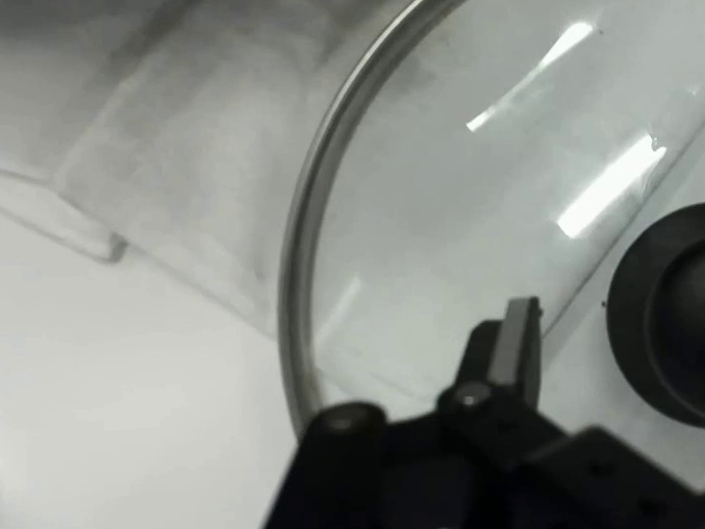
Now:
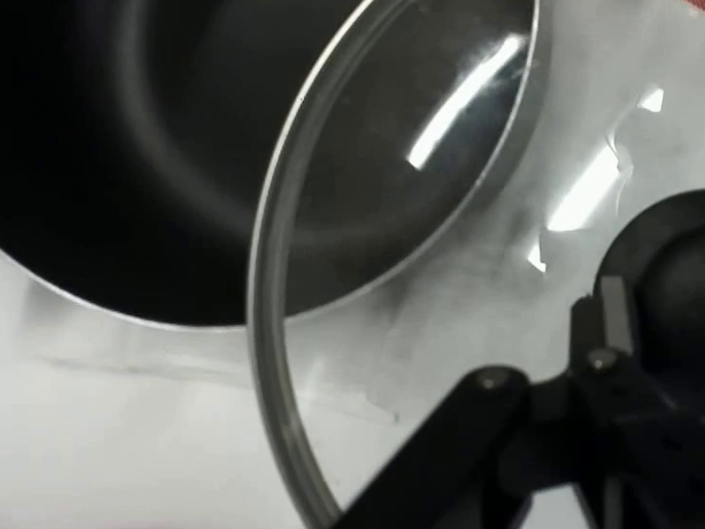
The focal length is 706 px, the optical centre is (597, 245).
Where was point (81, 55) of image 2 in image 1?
out of view
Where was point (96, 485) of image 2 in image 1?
out of view
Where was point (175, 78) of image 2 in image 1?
out of view
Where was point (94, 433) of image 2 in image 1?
out of view
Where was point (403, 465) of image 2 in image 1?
on the gripper
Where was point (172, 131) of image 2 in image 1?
out of view
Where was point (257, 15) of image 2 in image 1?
out of view
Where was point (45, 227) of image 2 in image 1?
out of view
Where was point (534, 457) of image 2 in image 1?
on the gripper
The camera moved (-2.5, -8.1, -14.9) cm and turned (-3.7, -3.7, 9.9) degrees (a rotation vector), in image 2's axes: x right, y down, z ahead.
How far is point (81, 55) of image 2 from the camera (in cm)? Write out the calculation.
Same point in image 1: out of view, so can't triangulate
Depth ≈ 35.1 cm
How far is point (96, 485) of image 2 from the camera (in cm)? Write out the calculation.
Same point in image 1: out of view, so can't triangulate
Depth ≈ 37.9 cm
